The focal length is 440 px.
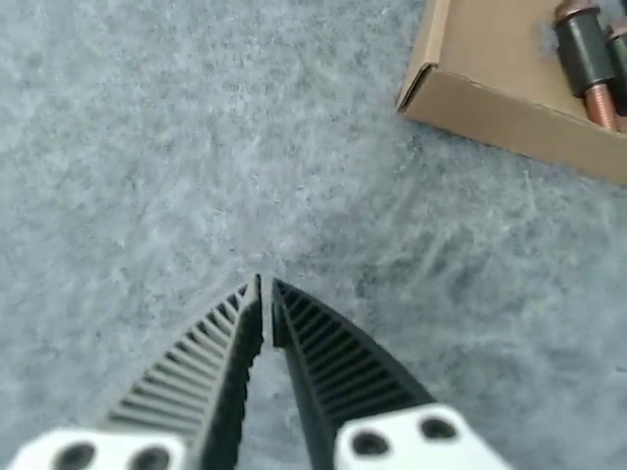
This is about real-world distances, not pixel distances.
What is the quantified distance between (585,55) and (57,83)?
25.3 centimetres

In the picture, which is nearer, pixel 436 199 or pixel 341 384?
pixel 341 384

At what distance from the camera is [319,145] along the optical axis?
206 millimetres

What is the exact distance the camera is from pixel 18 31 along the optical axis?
0.21 meters

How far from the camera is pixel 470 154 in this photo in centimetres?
21.1

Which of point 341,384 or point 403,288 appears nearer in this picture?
point 341,384

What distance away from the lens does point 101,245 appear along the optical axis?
7.62 inches

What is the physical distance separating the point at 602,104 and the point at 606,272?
8.0cm

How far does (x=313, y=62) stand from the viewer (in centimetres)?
21.7

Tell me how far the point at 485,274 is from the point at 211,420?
150mm

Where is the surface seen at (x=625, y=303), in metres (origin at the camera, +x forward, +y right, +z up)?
(0.194, 0.137, -0.028)

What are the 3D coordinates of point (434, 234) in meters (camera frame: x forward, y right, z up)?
(0.200, 0.055, 0.002)

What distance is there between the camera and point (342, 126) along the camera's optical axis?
21.0 centimetres

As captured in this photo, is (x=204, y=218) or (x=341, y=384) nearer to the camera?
(x=341, y=384)

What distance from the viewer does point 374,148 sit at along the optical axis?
0.21 meters

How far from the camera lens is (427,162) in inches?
8.21

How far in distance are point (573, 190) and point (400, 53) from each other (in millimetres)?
107

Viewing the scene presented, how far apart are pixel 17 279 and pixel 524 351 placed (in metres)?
0.22

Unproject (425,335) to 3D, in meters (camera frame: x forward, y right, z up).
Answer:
(0.190, 0.048, -0.042)

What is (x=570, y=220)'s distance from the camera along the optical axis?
0.20 metres

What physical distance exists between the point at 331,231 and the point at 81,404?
12.6cm
